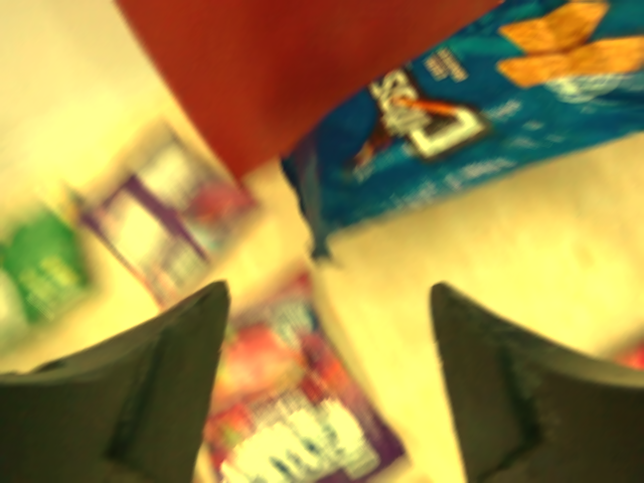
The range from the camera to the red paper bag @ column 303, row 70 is 298 mm.
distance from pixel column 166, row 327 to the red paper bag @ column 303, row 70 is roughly 251 mm
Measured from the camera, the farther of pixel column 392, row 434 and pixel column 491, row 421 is pixel column 392, row 434.
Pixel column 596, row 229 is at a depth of 305 mm.
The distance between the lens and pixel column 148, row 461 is 84 mm.
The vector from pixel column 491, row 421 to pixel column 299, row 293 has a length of 221 mm.
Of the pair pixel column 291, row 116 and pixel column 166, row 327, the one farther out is pixel column 291, row 116.
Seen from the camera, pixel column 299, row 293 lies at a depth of 303 mm.
